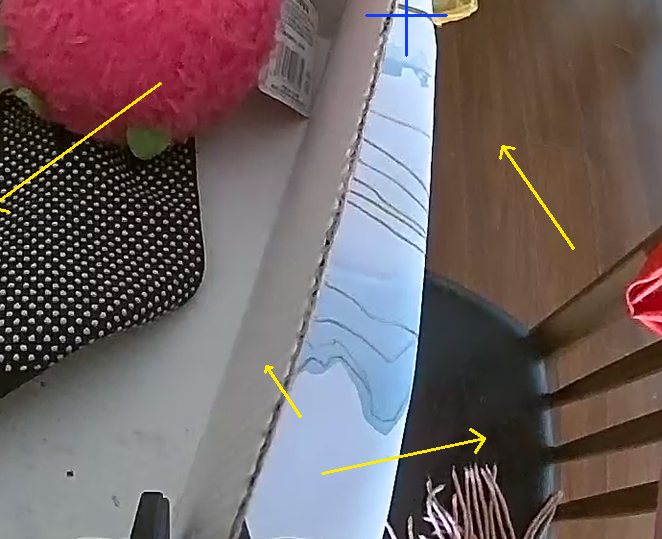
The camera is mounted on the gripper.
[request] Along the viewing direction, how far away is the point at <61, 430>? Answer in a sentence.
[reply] The point at <61, 430> sits about 21.1 centimetres away.
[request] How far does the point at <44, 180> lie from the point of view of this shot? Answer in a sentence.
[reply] The depth is 22.6 centimetres.
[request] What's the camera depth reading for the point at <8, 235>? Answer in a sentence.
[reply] It's 21.2 centimetres away.
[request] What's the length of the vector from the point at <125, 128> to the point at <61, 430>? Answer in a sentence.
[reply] I get 10.1 centimetres.
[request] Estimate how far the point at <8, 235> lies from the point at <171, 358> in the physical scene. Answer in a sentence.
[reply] They're about 6.7 centimetres apart.
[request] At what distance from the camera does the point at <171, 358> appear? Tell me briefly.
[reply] Around 23.0 centimetres.
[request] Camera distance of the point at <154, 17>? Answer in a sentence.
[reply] Its depth is about 20.8 centimetres.
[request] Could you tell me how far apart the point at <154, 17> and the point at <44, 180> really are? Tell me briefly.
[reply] About 6.6 centimetres.
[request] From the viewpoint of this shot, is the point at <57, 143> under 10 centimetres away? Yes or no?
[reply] no
